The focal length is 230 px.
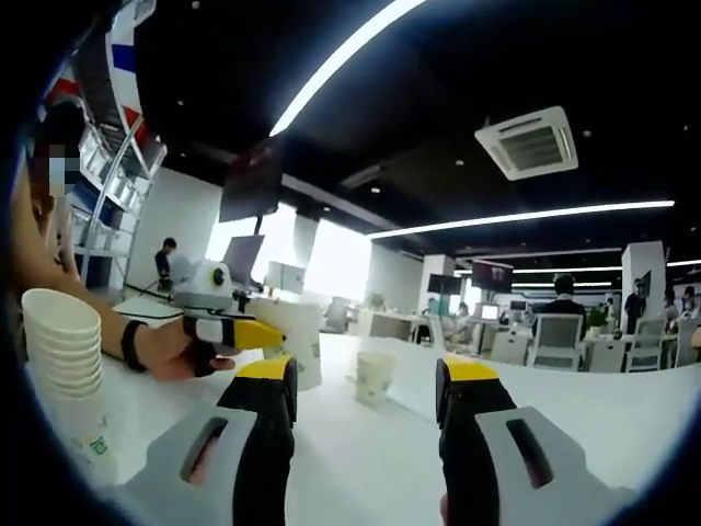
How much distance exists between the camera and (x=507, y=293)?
2.766m

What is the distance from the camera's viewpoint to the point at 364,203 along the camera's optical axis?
16.114ft

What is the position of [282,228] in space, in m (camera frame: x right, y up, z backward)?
(-1.807, 0.571, -4.895)

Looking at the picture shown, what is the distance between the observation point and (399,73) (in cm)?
174.4

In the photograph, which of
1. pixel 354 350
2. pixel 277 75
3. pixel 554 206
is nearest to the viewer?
pixel 354 350

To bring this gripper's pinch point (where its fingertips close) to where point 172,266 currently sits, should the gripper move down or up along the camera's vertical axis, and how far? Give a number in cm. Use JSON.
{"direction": "up", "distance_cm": 3.9}

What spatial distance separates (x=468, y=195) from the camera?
3.627 m

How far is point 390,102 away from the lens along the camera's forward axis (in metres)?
2.158

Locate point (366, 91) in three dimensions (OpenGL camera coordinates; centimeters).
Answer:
(2.6, 175.8, -206.6)

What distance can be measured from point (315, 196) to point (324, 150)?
1.299 m

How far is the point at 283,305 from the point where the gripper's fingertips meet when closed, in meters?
0.112

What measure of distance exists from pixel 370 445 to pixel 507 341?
2.807 metres

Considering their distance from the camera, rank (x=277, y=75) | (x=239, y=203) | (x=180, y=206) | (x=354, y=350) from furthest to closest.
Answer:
1. (x=180, y=206)
2. (x=277, y=75)
3. (x=239, y=203)
4. (x=354, y=350)

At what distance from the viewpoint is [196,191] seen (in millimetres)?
3758

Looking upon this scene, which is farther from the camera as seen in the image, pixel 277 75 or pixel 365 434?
pixel 277 75

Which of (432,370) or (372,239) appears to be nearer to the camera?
(432,370)

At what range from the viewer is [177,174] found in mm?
3473

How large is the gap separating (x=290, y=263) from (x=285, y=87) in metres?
3.682

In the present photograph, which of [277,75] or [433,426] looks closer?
[433,426]

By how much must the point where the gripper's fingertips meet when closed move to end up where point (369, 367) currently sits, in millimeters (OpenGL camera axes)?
(-2, -125, -211)

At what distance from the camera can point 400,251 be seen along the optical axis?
277.46 inches

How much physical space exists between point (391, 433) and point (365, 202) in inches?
189.36

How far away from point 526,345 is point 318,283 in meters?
4.412

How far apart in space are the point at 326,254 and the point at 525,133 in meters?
4.801

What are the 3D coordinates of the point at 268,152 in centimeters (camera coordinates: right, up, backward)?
(-39.3, 42.0, -84.1)

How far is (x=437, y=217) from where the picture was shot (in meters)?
4.817

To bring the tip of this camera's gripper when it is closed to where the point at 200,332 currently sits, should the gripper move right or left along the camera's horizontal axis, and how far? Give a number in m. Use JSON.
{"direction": "left", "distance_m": 0.174}
